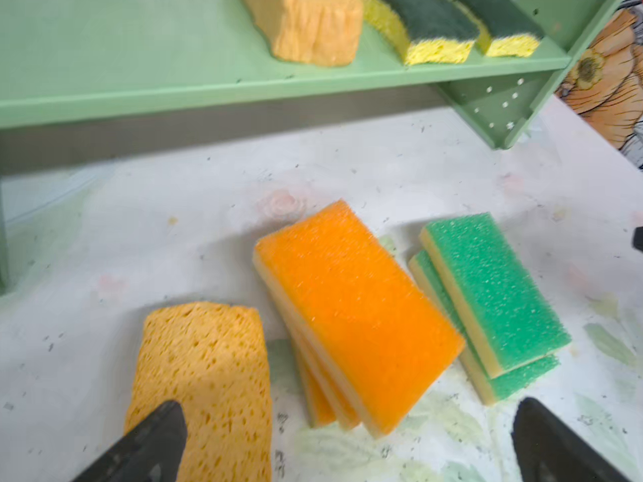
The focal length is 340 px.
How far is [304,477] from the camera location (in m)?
0.197

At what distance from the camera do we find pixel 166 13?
7.66 inches

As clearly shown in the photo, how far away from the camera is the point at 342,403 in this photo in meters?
0.184

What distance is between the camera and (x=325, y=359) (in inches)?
7.14

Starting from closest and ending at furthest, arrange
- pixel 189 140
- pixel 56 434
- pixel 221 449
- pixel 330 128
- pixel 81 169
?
pixel 221 449 → pixel 56 434 → pixel 81 169 → pixel 189 140 → pixel 330 128

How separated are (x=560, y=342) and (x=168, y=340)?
254mm

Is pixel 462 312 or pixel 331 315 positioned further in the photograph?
pixel 462 312

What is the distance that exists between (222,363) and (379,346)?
0.275ft

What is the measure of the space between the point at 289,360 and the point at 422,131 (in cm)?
31.3

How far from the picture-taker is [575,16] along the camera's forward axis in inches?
12.25

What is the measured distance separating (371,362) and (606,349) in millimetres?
260

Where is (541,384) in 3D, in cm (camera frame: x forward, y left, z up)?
(25.6, -17.4, -10.6)

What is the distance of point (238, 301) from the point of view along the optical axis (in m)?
0.246

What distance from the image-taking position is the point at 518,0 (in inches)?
14.02

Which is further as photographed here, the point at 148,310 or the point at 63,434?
the point at 148,310

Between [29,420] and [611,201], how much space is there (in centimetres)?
60.5

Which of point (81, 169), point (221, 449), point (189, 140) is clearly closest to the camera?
point (221, 449)

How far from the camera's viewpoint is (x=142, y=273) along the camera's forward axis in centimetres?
24.4

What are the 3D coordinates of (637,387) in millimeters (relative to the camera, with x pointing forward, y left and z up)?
(272, -273, -118)

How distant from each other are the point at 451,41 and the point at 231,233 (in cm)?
21.0

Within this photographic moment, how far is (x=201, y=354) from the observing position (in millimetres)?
190

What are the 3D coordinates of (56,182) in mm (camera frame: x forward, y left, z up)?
(270, 196, 41)

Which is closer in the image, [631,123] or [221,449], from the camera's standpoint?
[221,449]
